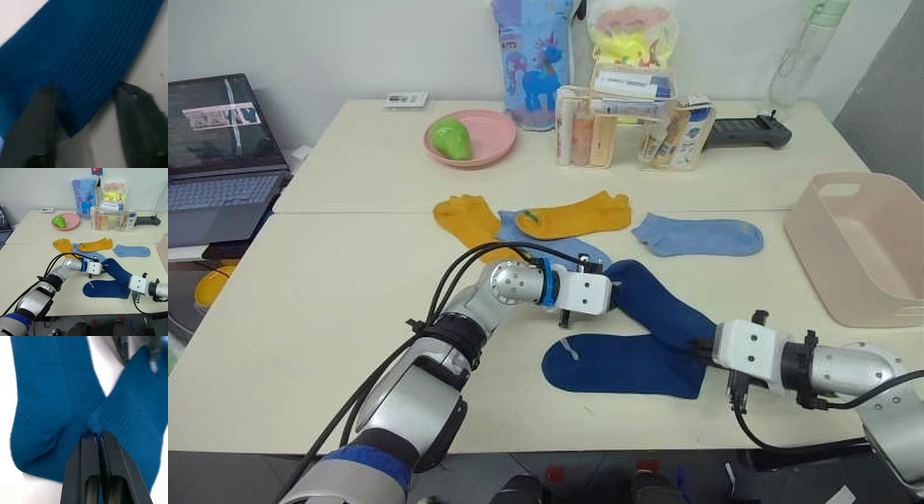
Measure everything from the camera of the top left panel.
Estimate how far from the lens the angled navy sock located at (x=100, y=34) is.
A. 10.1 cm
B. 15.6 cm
A
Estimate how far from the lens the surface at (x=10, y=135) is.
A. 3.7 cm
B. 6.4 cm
B
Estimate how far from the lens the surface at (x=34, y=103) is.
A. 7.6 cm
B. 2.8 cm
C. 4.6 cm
A
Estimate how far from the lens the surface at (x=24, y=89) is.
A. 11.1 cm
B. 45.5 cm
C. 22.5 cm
A
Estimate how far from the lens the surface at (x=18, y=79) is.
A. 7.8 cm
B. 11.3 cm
B
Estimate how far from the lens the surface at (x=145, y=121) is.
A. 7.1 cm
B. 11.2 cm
A
